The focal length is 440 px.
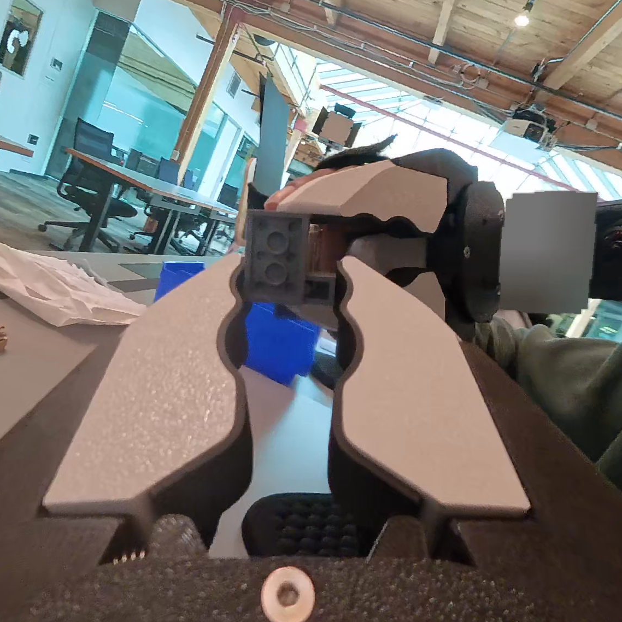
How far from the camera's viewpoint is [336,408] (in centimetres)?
7.8

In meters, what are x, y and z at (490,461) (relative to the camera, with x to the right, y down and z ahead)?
(0.028, 0.023, 0.071)

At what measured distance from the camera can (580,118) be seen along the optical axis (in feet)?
15.337

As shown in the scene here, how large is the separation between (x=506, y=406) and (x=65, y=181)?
4.149 metres

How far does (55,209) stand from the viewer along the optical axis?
4.604 m

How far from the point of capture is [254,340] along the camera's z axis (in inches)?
28.16

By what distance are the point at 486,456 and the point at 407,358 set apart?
24mm

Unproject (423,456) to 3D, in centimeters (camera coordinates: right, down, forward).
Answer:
(1.7, 2.3, 7.1)

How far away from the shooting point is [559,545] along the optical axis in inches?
2.40

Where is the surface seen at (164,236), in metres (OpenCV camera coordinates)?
(-1.483, -0.743, 4.308)

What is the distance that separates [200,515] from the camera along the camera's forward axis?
0.235 ft

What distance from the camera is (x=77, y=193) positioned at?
3.462 m

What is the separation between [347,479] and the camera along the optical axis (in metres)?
0.074

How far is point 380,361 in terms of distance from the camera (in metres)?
0.089
